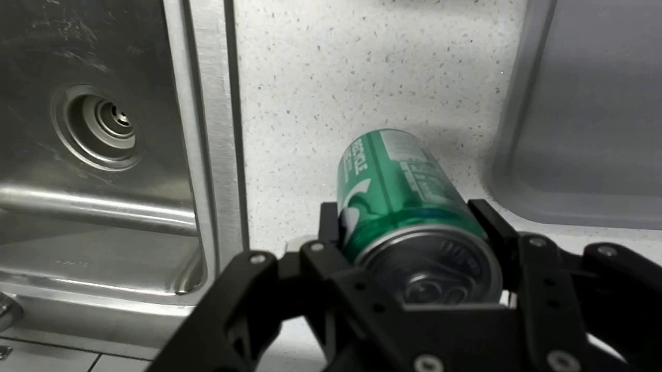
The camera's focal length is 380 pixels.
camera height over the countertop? Approx. 268 millimeters
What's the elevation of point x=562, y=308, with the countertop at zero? Approx. 208 millimeters
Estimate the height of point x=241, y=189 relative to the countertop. Approx. 0 millimeters
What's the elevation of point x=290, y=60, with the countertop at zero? Approx. 0 millimeters
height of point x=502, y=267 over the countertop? Approx. 164 millimeters
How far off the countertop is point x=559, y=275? Approx. 194 millimeters
